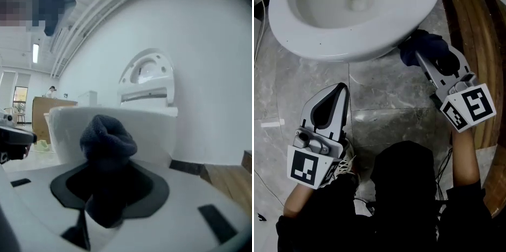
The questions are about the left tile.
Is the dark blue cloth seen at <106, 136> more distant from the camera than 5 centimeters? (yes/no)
yes

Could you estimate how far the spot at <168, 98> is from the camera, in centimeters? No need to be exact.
39 centimeters

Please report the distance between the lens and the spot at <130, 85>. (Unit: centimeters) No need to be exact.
52 centimeters

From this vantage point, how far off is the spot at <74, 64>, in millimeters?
1617 millimeters

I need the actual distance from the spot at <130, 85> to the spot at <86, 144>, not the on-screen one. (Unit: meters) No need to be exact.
0.53 meters

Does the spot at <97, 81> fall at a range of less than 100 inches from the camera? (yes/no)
yes

